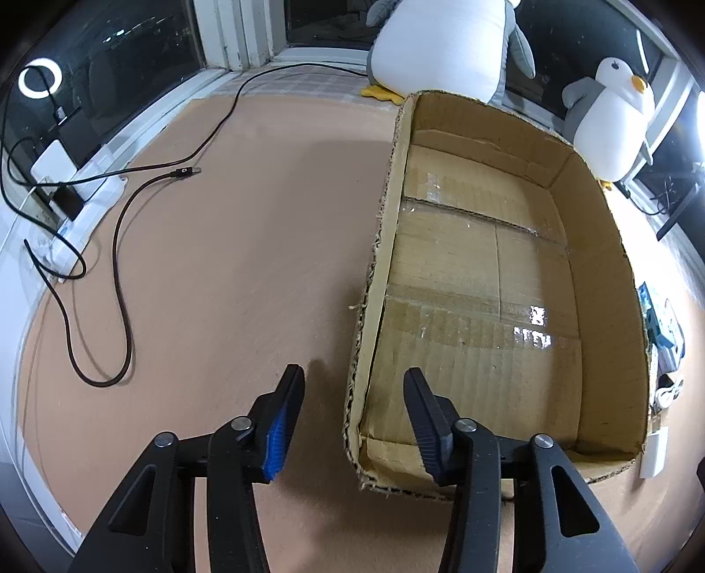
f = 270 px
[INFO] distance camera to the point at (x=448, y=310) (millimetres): 156
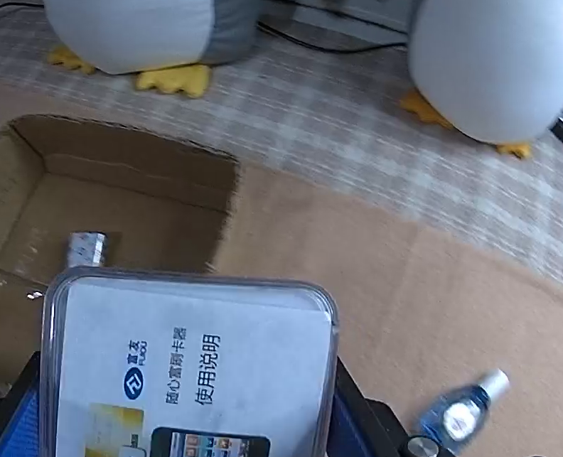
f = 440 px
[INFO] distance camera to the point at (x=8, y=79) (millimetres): 338
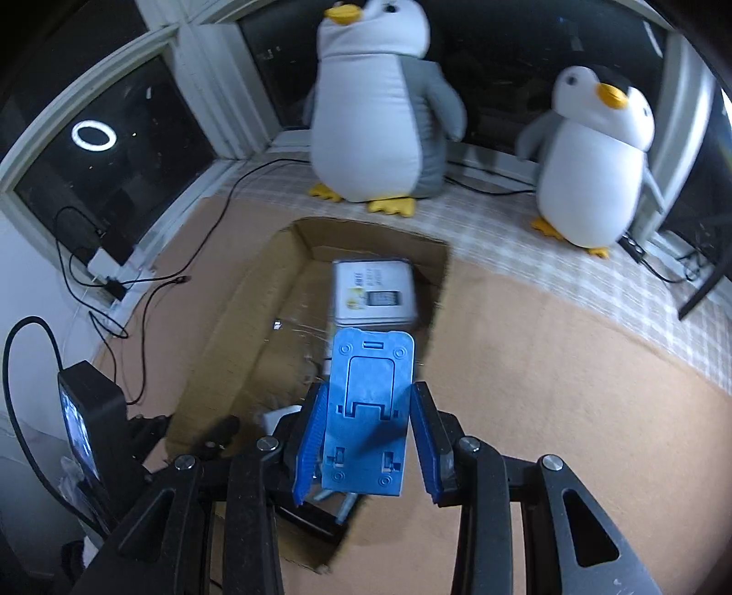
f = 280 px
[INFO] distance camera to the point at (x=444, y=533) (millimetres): 169
